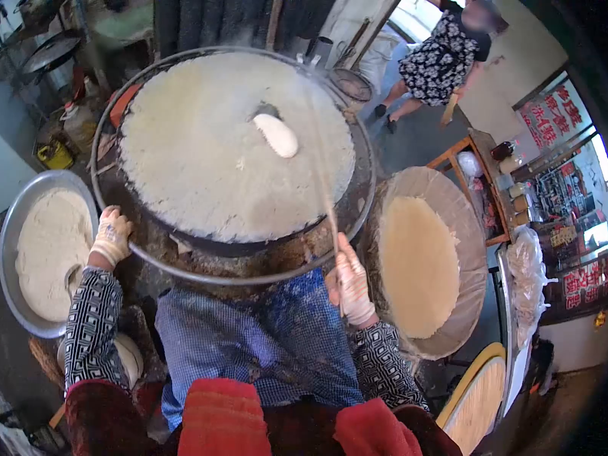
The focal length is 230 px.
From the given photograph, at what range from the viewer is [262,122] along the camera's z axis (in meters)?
0.53

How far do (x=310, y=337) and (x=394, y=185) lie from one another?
1.856 feet

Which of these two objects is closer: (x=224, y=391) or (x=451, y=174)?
(x=224, y=391)

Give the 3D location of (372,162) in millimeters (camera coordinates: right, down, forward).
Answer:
(216, -199, 681)

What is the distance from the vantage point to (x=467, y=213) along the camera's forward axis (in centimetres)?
98.2

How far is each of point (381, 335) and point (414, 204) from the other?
0.72 metres

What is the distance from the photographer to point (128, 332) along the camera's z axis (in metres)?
0.57

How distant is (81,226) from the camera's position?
1.652 feet

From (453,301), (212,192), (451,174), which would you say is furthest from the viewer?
(451,174)

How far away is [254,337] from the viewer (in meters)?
0.52

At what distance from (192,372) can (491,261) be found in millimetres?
1359

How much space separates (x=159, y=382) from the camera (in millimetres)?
569

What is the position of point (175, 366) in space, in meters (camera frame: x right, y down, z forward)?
(-0.276, 0.314, 0.393)

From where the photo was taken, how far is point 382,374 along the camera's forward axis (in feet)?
1.15

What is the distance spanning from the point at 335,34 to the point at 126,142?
1267 mm

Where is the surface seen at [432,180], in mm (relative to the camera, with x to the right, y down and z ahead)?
(566, -203, 897)

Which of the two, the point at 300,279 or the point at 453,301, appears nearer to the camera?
the point at 300,279

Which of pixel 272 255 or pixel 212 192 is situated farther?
pixel 272 255

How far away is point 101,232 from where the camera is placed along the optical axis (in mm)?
346

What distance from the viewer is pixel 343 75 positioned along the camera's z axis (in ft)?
3.46

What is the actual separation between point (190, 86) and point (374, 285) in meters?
0.78

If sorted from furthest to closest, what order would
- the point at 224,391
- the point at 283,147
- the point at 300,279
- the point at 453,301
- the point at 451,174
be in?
the point at 451,174 > the point at 453,301 > the point at 300,279 > the point at 283,147 > the point at 224,391

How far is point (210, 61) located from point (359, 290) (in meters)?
0.74
